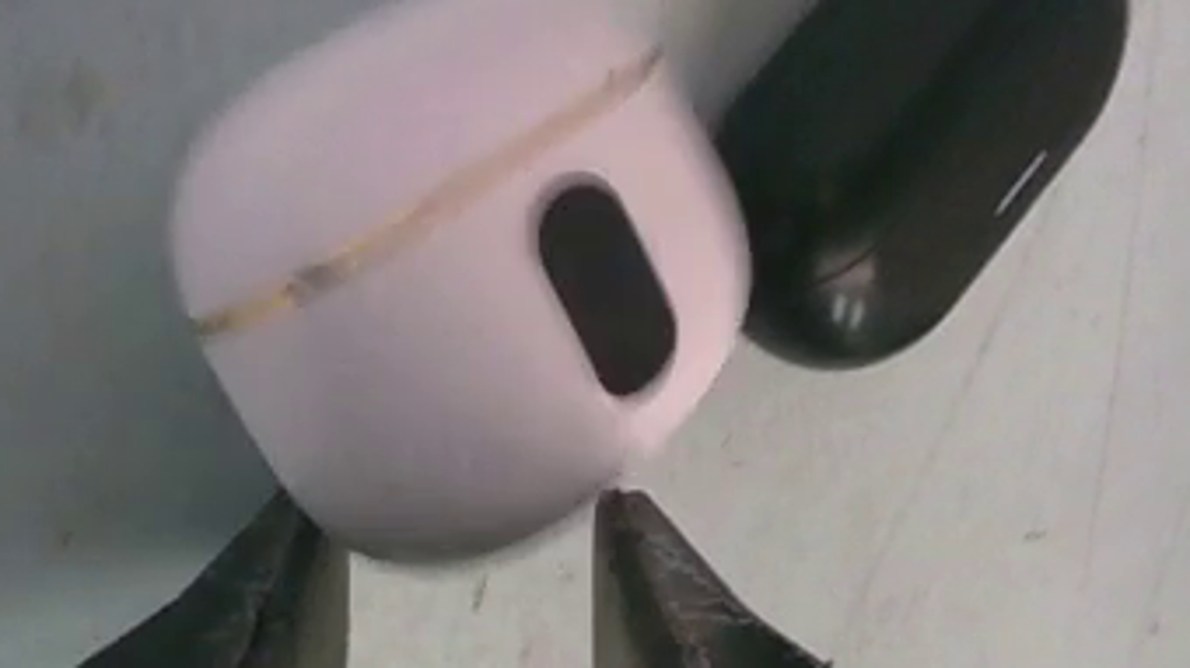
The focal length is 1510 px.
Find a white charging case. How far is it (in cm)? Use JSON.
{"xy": [453, 211], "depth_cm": 11.7}
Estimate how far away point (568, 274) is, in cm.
12.1
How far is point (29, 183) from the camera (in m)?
0.124
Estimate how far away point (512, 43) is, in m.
0.123
